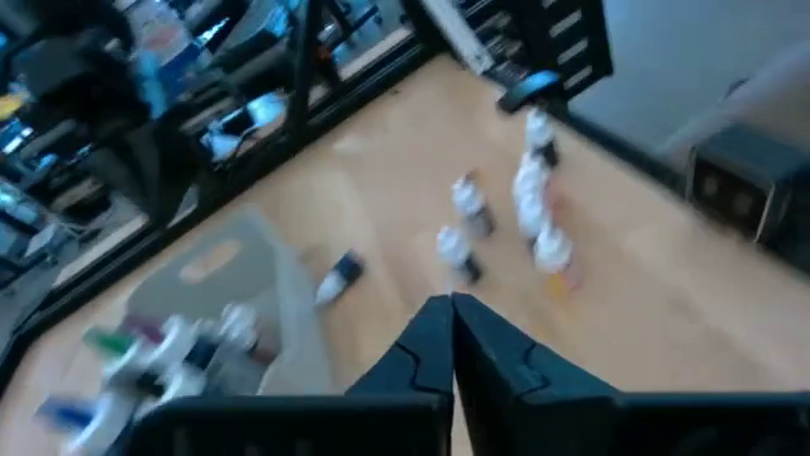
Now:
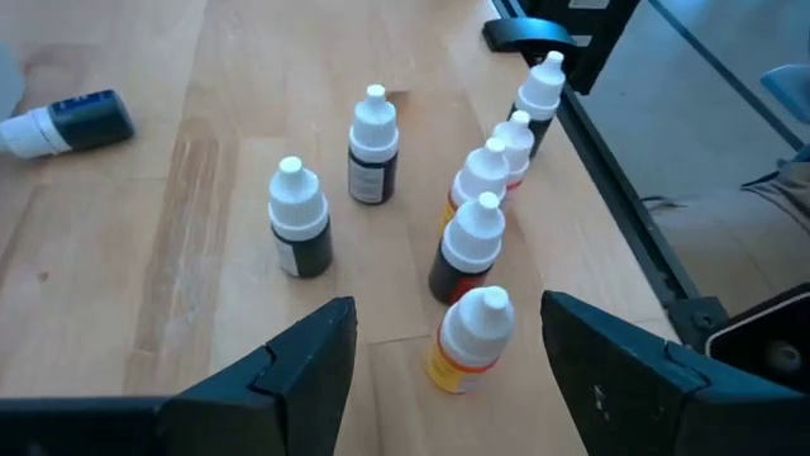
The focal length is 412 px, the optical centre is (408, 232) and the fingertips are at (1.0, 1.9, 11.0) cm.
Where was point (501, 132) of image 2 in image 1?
[524, 163]
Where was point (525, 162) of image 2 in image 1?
[543, 172]
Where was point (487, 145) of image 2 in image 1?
[519, 173]
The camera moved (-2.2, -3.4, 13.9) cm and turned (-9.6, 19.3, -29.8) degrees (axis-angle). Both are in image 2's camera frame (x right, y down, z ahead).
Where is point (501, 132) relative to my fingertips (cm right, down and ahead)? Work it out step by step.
In image 1: (524, 163)
Lens distortion: small
With the camera's turn undone = (524, 163) rotated by (9.6, -19.3, 29.8) degrees = (425, 129)
Shift in x = 425 − 501 = -76 px
Pixels from centre = 425 − 408 = 17 px
Depth = (focal length × move right − pixels from centre × move ahead) ÷ shift = (412 × (-2.2) − 17 × 13.9) ÷ (-76) = (-906.4 − 236.3) ÷ (-76) = -1142.7 ÷ (-76) = 15.0 cm
Right of the camera = (x − centre x) × depth ÷ focal length = (501 − 408) × 15.0 ÷ 412 = 3.4 cm
Down from the camera = (y − centre y) × depth ÷ focal length = (132 − 232) × 15.0 ÷ 412 = -3.6 cm
Offset = (right, down, depth) − fingertips = (3.4, -3.6, 15.0) − (1.0, 1.9, 11.0) = (2.4, -5.5, 4.0) cm
Would the fingertips close on that exact spot? no
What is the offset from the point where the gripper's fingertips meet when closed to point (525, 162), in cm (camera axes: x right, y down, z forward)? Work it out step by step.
In image 1: (543, 172)
Lens distortion: small
With the camera's turn undone = (543, 172) rotated by (9.6, -19.3, 29.8) degrees = (436, 146)
Shift in x = 436 − 525 = -89 px
Pixels from centre = 436 − 408 = 28 px
Depth = (focal length × move right − pixels from centre × move ahead) ÷ shift = (412 × (-2.2) − 28 × 13.9) ÷ (-89) = (-906.4 − 389.2) ÷ (-89) = -1295.6 ÷ (-89) = 14.6 cm
Right of the camera = (x − centre x) × depth ÷ focal length = (525 − 408) × 14.6 ÷ 412 = 4.1 cm
Down from the camera = (y − centre y) × depth ÷ focal length = (162 − 232) × 14.6 ÷ 412 = -2.5 cm
Offset = (right, down, depth) − fingertips = (4.1, -2.5, 14.6) − (1.0, 1.9, 11.0) = (3.1, -4.4, 3.6) cm
Would the fingertips close on that exact spot? no
